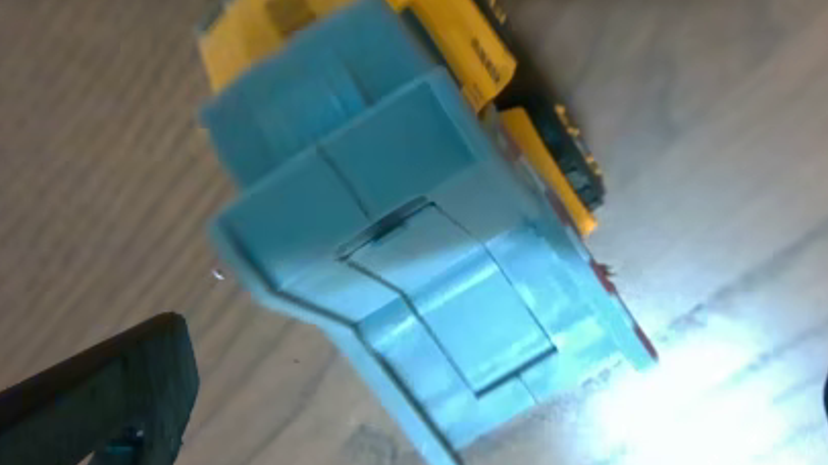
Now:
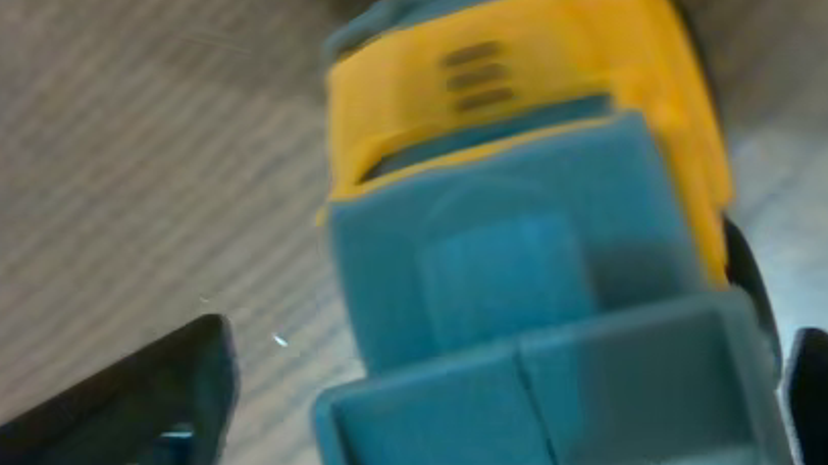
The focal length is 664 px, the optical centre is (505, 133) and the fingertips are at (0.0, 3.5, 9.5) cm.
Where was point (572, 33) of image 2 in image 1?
out of view
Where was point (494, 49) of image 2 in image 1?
out of view
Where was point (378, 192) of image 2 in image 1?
[226, 85]
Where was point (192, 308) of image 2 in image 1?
[142, 265]
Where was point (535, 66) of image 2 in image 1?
out of view
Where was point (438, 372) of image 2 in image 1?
[276, 174]
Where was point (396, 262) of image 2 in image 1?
[245, 124]
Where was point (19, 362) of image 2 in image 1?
[5, 342]
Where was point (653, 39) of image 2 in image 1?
out of view
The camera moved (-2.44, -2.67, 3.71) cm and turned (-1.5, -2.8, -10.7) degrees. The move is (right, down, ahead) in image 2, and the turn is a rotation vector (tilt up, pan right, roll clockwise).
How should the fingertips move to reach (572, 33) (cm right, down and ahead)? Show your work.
Match in image 1: out of view, so can't triangulate
Depth ≈ 8.5 cm
Right of the camera = (x - centre x) · depth / focal length = (572 - 505) · 8.5 / 664 = 0.9 cm
Down from the camera = (y - centre y) · depth / focal length = (33 - 133) · 8.5 / 664 = -1.3 cm
From the fingertips = (right, down, depth) - fingertips = (0.9, -1.3, 8.5) - (0.0, 3.5, 9.5) = (0.9, -4.8, -1.0) cm
If I closed now, would that point be between the fingertips? no
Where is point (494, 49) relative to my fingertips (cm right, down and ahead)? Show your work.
Match in image 1: out of view, so can't triangulate
Depth ≈ 8.6 cm
Right of the camera = (x - centre x) · depth / focal length = (494 - 505) · 8.6 / 664 = -0.1 cm
Down from the camera = (y - centre y) · depth / focal length = (49 - 133) · 8.6 / 664 = -1.1 cm
From the fingertips = (right, down, depth) - fingertips = (-0.1, -1.1, 8.6) - (0.0, 3.5, 9.5) = (-0.1, -4.6, -0.9) cm
If I closed now, would that point be between the fingertips? no
